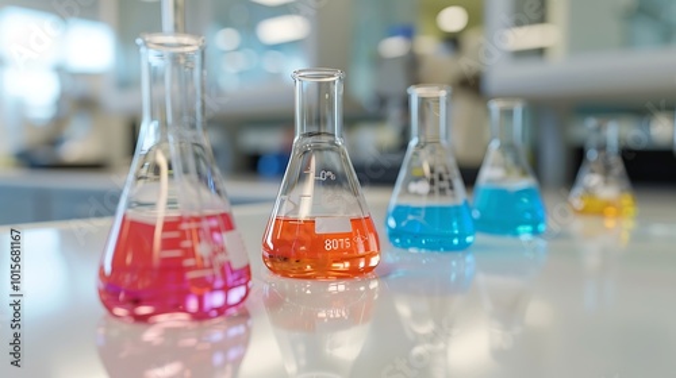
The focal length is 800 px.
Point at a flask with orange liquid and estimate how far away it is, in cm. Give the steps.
Position in the image: (319, 193)
Edge pixels: (319, 69), (322, 277)
Span in the image = sqrt((322 - 319)^2 + (277 - 69)^2) = 208 px
Physical span: about 13.6 cm
Depth = focal length * physical span / span in the image = 800 * 13.6 / 208 = 52.3 cm
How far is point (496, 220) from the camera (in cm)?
72.5
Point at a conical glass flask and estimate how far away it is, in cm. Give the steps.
Position in the image: (172, 204)
Edge pixels: (172, 34), (172, 317)
Span in the image = 317 - 34 = 283 px
Physical span: about 15.7 cm
Depth = focal length * physical span / span in the image = 800 * 15.7 / 283 = 44.4 cm
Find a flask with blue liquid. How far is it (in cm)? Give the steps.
Position in the image: (429, 182)
Edge pixels: (427, 85), (430, 250)
Span in the image = sqrt((430 - 427)^2 + (250 - 85)^2) = 165 px
Physical span: about 13.0 cm
Depth = focal length * physical span / span in the image = 800 * 13.0 / 165 = 63.0 cm
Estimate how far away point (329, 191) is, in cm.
53.1
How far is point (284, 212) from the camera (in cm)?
52.5
